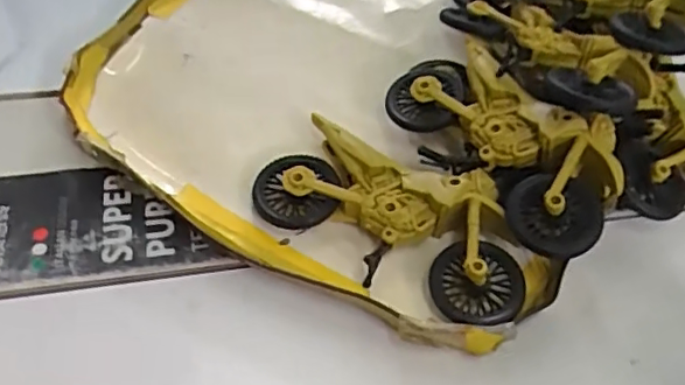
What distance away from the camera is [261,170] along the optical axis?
30.2 centimetres

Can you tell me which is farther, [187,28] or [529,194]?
[187,28]

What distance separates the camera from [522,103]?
11.80 inches

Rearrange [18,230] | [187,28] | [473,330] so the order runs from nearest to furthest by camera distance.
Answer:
[473,330]
[18,230]
[187,28]

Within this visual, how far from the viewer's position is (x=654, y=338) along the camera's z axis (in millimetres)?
276

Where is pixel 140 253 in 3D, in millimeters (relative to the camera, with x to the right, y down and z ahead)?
(-86, 26, 282)

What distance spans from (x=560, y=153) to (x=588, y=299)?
0.204 feet

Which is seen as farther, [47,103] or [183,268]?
[47,103]

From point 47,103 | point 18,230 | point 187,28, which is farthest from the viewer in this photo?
point 187,28

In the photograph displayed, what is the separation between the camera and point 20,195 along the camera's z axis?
0.295 metres

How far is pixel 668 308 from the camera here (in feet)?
0.933

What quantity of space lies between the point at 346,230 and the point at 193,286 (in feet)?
0.227

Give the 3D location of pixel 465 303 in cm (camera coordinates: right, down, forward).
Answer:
(5.0, 4.5, 27.0)

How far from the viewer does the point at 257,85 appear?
327 mm

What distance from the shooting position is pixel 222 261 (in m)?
0.282

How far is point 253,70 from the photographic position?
315 mm

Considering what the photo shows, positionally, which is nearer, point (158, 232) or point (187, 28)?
point (158, 232)

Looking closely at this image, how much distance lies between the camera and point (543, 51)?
0.309 m

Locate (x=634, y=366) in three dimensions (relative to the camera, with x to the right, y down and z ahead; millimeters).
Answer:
(117, 70, 267)

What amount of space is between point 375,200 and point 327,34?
5.41 inches

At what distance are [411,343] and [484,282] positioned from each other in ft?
0.126

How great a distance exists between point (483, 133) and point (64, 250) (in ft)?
0.618
